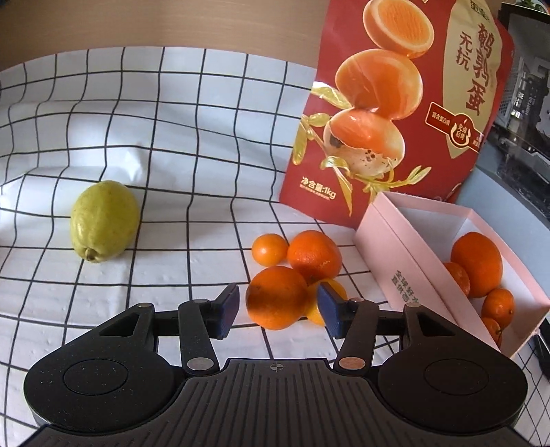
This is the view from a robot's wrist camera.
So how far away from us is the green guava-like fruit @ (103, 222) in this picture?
15.2 cm
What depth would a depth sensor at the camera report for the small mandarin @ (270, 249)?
20.2 cm
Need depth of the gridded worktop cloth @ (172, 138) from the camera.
22.9 cm
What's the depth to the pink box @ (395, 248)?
21.0 cm
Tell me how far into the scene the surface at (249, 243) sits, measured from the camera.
23.7 cm
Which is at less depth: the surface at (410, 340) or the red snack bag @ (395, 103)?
the surface at (410, 340)
